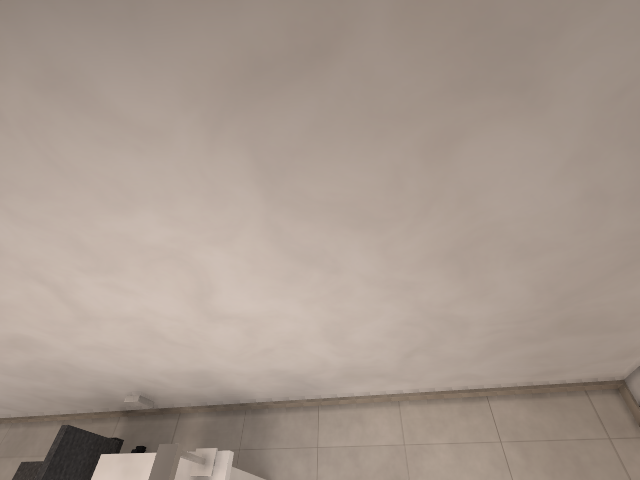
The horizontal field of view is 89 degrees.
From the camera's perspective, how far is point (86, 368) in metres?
2.102

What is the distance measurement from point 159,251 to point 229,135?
603 millimetres

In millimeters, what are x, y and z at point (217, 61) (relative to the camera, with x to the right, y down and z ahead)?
(-231, -402, 733)

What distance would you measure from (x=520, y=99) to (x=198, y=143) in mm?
821

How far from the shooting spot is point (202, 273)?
132.0 centimetres

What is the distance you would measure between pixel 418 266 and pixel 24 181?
1.339 metres

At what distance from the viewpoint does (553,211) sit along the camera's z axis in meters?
1.036

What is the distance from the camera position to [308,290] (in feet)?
4.570

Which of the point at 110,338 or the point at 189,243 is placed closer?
the point at 189,243

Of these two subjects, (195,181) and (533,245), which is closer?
(195,181)

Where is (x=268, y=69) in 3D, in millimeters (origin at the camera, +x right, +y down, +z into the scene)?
(-117, -389, 743)

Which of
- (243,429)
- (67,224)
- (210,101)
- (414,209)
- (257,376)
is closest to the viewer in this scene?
(210,101)

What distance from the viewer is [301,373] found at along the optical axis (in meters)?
2.083

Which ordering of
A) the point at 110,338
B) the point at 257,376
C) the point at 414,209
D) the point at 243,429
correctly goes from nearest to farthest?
1. the point at 414,209
2. the point at 110,338
3. the point at 257,376
4. the point at 243,429

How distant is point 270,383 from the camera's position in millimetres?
2228

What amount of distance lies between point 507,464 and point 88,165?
2616 mm

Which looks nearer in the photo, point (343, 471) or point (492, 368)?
point (492, 368)

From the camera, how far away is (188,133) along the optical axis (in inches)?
34.05

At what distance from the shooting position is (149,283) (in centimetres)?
138.1

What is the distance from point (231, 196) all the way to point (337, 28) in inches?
21.83

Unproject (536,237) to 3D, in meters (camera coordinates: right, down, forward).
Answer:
(0.747, -0.009, 1.125)

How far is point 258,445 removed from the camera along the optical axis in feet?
7.899

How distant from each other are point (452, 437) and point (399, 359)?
768 mm
